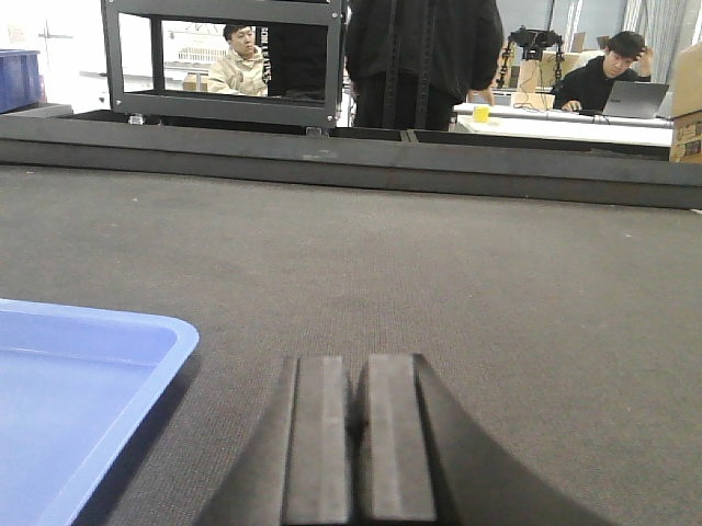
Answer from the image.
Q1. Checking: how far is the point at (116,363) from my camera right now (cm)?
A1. It's roughly 40.3 cm from the lens.

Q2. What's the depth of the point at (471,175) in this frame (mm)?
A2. The camera is 931 mm from the point at (471,175).

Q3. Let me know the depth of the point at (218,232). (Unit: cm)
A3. Maybe 68.9 cm.

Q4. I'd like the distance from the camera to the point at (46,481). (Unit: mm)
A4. Approximately 297 mm.

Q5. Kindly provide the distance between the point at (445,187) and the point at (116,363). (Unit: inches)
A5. Straight line: 26.0 in.

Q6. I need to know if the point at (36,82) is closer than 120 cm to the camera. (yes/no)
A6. No.

